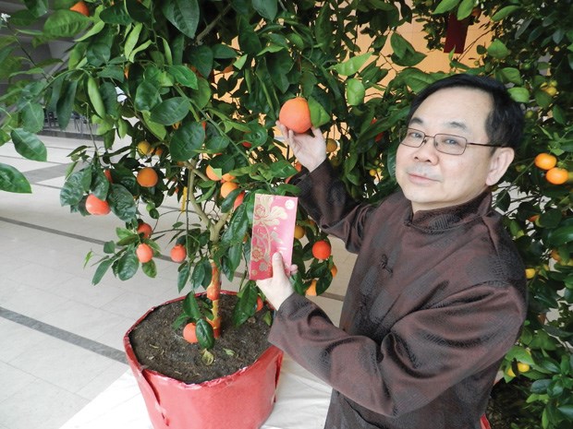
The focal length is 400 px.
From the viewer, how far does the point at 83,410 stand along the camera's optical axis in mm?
1569

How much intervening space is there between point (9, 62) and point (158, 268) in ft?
6.78

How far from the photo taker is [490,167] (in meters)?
0.71

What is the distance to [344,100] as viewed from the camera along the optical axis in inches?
35.9

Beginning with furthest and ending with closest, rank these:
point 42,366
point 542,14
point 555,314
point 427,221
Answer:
point 555,314 > point 42,366 > point 542,14 > point 427,221

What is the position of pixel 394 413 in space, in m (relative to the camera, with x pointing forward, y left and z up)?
(0.64, -0.17, -0.32)

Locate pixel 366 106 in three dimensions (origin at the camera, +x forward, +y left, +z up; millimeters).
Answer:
(968, -192, 260)

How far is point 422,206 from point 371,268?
7.2 inches

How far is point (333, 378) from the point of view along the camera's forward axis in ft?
2.20

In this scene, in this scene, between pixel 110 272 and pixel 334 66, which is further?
pixel 110 272

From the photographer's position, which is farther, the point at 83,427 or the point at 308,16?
the point at 83,427

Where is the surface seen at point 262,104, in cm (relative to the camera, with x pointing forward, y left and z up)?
(85, 5, 23)

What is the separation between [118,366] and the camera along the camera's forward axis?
1817mm

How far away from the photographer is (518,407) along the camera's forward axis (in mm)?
1311

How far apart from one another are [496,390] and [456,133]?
115 cm

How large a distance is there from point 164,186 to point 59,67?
404mm

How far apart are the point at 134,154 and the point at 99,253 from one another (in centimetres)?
207

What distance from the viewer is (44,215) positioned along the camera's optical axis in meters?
3.66

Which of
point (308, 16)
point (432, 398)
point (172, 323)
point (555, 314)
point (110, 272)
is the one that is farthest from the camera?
point (110, 272)

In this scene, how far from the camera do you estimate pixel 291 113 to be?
2.62 ft

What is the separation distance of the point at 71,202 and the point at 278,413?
3.77 ft

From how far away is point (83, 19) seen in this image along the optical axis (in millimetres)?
717

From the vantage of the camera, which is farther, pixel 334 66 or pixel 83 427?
pixel 83 427
